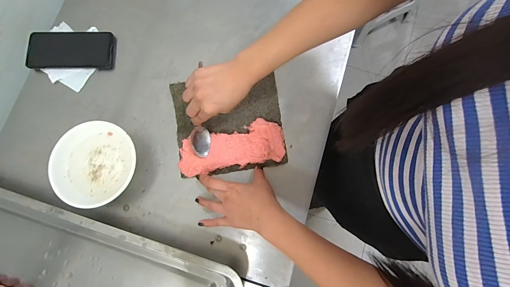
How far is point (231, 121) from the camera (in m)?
0.463
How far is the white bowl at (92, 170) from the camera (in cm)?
45.9
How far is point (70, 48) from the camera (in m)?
0.513
